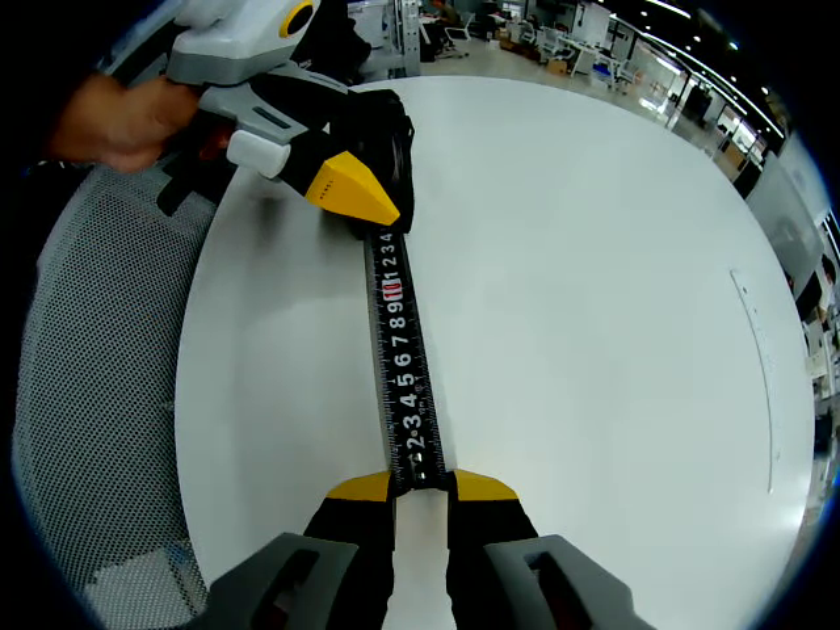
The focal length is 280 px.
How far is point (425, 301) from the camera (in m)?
0.154
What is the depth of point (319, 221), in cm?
17.8
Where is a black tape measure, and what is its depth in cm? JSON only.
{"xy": [407, 400], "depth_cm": 11.8}
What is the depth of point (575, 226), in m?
0.172
